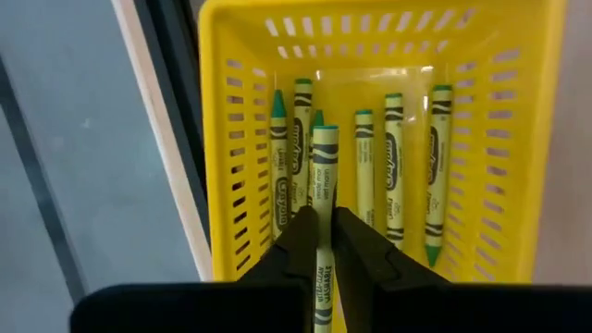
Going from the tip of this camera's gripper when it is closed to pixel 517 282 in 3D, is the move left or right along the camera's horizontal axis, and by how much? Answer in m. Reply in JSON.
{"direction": "right", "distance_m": 0.065}

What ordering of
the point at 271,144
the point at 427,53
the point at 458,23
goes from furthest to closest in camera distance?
1. the point at 271,144
2. the point at 427,53
3. the point at 458,23

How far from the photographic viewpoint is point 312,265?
0.219 ft

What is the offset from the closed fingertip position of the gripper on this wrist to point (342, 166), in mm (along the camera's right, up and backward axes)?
(13, 20, -47)

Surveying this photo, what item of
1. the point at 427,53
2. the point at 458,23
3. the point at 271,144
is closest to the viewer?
the point at 458,23

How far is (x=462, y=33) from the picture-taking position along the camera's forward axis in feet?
0.375

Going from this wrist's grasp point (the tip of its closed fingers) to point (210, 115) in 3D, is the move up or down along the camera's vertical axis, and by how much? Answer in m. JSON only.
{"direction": "up", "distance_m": 0.038}

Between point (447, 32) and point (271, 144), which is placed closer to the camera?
point (447, 32)

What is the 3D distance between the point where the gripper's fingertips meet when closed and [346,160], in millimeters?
53

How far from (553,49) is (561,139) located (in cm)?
7.9

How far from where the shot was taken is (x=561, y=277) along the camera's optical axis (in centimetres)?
15.5

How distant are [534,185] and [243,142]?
0.349ft

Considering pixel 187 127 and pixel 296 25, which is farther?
pixel 187 127

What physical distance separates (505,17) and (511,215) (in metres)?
0.067

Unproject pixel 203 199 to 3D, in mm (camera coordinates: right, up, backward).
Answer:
(-49, -15, -154)

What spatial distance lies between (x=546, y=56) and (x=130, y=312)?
12.0 centimetres

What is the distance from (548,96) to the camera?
9.1 centimetres

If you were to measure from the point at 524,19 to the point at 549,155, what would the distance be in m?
0.085

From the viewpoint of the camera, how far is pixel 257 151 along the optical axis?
0.142m

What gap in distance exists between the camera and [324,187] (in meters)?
0.095

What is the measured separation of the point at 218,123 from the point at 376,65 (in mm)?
81

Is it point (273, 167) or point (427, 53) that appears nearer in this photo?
point (427, 53)

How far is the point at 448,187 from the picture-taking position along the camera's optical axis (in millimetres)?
146

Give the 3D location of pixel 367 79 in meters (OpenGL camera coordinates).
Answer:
(0.034, 0.044, -0.147)

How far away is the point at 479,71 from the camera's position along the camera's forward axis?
0.394 feet

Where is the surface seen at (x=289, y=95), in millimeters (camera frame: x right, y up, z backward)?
(-4, 37, -153)

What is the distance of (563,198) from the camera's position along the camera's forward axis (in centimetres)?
14.9
